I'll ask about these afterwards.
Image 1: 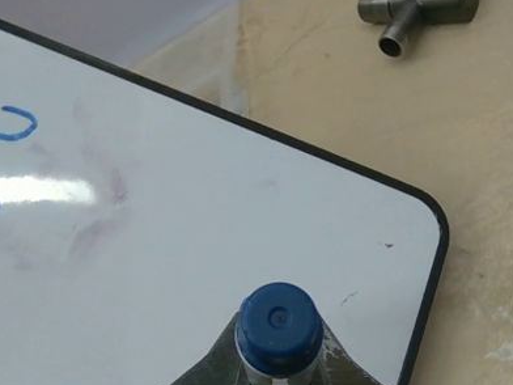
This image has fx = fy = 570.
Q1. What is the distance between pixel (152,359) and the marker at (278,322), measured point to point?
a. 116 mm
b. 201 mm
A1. b.

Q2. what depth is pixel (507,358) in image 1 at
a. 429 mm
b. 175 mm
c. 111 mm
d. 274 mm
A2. d.

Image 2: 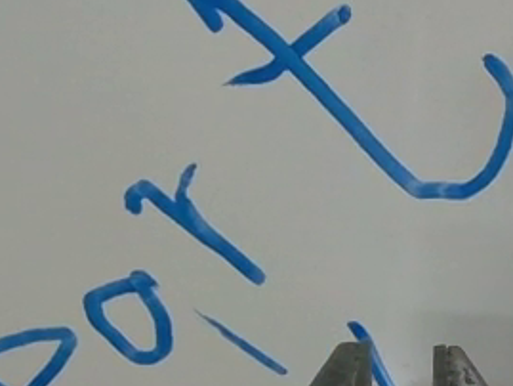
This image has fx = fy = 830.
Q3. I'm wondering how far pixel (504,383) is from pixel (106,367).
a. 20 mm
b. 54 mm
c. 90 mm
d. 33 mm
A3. c.

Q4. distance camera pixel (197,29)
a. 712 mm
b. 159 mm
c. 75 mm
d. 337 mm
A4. b.

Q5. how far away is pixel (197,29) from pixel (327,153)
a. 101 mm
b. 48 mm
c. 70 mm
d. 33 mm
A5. d.

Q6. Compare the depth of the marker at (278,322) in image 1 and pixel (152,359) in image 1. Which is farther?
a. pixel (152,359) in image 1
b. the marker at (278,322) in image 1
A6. a.

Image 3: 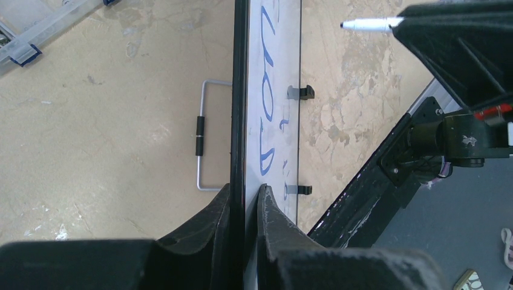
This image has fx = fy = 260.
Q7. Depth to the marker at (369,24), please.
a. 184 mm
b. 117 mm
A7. a.

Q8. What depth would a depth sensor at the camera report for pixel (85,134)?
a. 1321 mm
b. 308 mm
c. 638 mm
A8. b.

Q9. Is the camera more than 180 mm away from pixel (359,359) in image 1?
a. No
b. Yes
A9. b.

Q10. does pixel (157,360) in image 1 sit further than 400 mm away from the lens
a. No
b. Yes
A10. a.

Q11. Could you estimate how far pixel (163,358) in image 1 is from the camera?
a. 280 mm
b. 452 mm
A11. a.

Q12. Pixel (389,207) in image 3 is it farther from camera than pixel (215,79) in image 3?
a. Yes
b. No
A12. a.

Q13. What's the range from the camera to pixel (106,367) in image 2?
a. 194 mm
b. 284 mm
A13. a.

